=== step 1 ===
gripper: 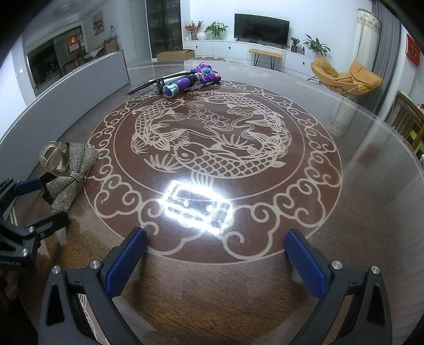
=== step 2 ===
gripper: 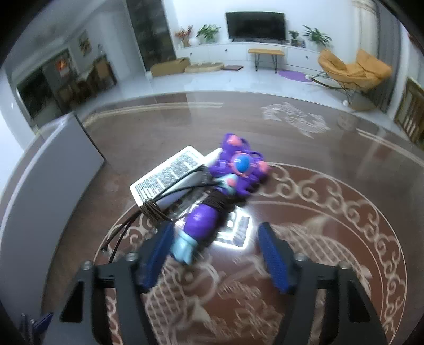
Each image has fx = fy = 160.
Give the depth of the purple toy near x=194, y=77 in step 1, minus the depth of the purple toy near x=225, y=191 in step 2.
4.8in

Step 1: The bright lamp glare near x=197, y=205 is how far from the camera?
roughly 5.2in

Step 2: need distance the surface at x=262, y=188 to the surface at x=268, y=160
roughly 1.6in

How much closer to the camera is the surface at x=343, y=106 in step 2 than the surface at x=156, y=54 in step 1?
54.6in

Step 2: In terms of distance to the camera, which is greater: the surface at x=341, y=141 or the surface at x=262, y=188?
the surface at x=341, y=141

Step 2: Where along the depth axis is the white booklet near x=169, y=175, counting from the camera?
roughly 6.5in

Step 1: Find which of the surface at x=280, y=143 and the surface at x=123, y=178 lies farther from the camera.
the surface at x=280, y=143

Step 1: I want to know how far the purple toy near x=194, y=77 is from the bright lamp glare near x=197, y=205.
roughly 9.7in

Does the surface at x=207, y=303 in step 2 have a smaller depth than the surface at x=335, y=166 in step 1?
yes

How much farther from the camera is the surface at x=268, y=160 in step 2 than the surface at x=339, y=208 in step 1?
2.2in

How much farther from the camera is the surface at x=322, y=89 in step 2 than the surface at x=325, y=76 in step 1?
9.0in

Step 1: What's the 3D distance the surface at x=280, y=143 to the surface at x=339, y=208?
roughly 3.9in

